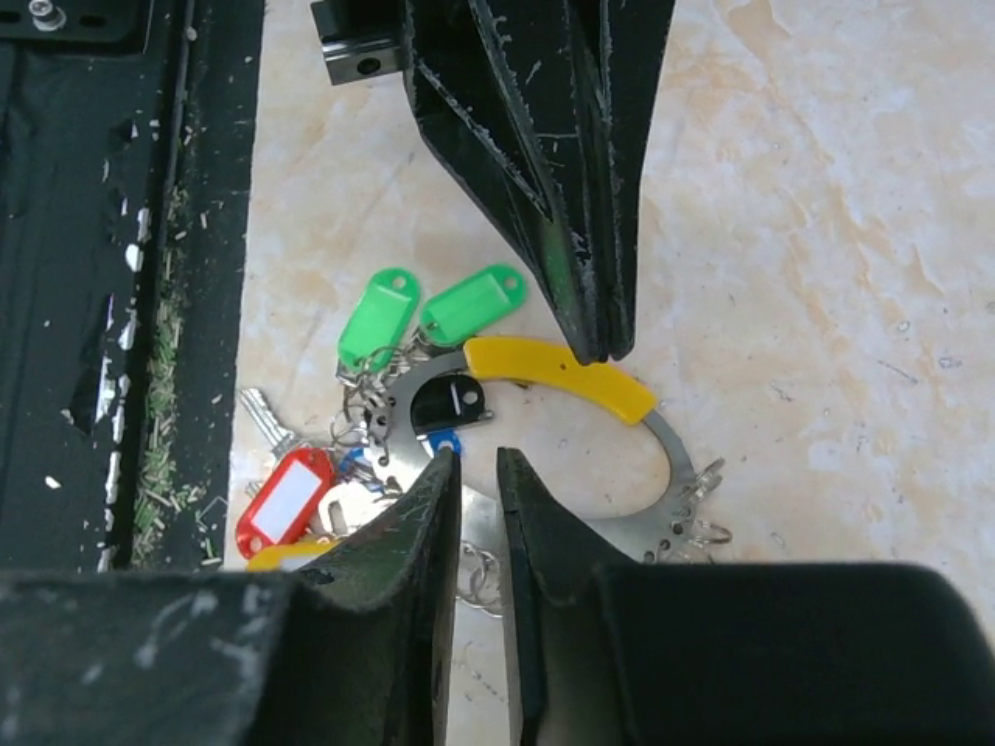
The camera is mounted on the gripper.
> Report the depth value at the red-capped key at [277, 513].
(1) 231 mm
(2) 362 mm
1
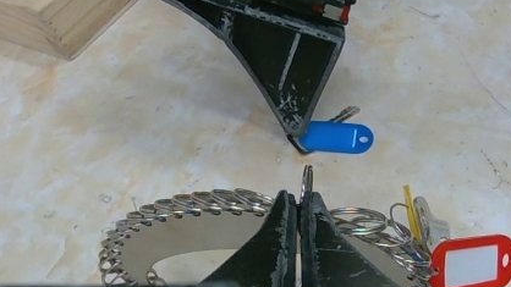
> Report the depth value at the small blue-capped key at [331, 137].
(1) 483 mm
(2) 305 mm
2
